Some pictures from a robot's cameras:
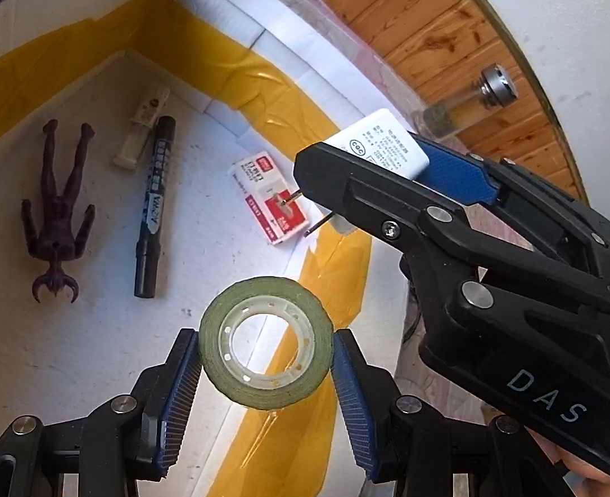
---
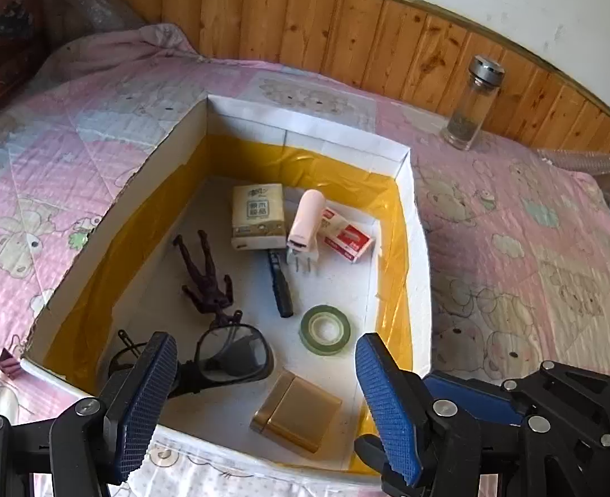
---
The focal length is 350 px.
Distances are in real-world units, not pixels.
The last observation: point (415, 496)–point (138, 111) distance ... 600 millimeters
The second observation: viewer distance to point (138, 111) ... 498 millimeters
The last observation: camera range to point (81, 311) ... 201 millimeters
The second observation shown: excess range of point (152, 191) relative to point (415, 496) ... 171 millimeters
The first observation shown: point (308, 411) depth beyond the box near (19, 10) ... 82 millimeters
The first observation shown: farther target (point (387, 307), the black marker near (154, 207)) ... the black marker near (154, 207)
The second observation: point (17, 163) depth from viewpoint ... 374 millimeters
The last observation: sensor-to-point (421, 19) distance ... 555 millimeters
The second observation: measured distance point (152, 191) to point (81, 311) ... 118 millimeters
